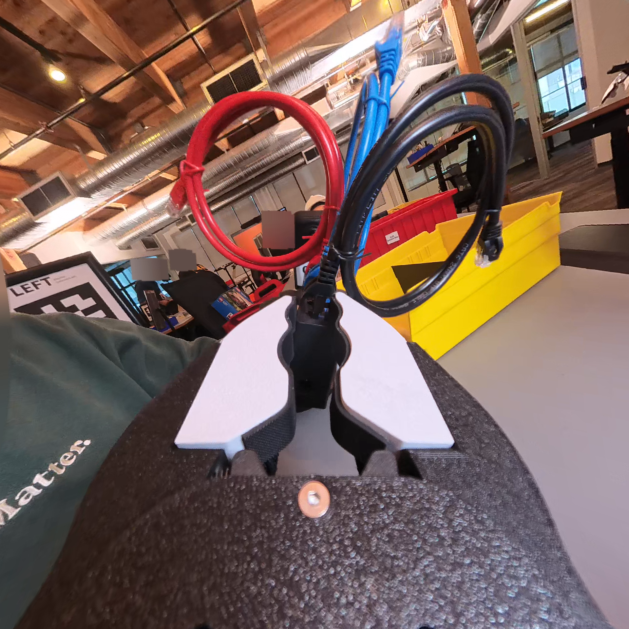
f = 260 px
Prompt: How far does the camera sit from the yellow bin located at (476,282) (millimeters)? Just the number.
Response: 317

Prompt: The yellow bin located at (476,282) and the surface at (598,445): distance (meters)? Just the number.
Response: 0.19

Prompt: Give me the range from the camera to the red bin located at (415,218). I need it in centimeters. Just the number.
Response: 83

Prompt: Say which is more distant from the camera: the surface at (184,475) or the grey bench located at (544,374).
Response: grey bench located at (544,374)

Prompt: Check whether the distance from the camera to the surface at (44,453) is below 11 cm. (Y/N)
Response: N.

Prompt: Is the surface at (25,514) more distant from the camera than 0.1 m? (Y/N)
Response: Y.

